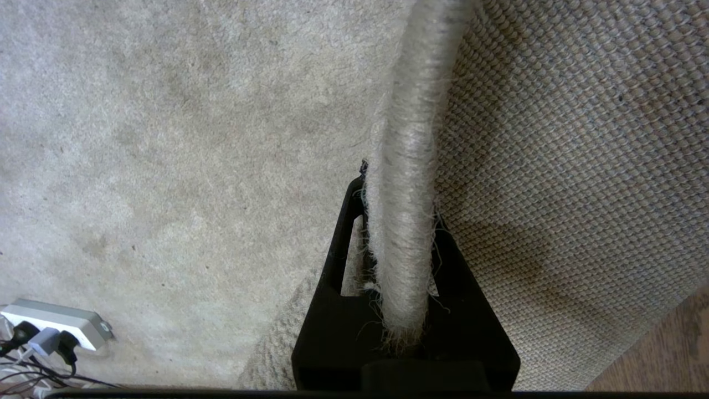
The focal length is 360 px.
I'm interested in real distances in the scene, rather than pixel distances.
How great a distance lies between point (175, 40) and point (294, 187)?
134 mm

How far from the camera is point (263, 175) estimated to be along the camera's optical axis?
11.59 inches

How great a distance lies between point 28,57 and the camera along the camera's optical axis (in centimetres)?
29.8

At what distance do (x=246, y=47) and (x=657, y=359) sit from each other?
1.361 ft

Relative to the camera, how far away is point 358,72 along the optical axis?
0.748 ft

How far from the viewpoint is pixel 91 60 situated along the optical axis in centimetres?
28.2

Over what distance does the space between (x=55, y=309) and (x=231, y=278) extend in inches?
14.75

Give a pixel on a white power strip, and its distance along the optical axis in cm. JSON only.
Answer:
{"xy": [53, 322], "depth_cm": 52.0}

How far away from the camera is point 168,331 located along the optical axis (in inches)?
19.37

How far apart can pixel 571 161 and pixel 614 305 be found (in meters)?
0.137

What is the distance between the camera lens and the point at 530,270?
0.286 metres

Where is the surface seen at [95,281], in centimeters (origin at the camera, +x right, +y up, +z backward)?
(-35.2, -10.3, -47.4)

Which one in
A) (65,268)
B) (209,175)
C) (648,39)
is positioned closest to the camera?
(648,39)

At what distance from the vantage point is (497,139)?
0.754ft

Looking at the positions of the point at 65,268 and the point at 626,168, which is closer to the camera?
the point at 626,168

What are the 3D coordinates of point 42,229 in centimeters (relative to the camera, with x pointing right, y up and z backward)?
(-39.3, -3.1, -44.1)

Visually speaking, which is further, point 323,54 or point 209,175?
point 209,175

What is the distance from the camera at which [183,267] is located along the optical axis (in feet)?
1.307
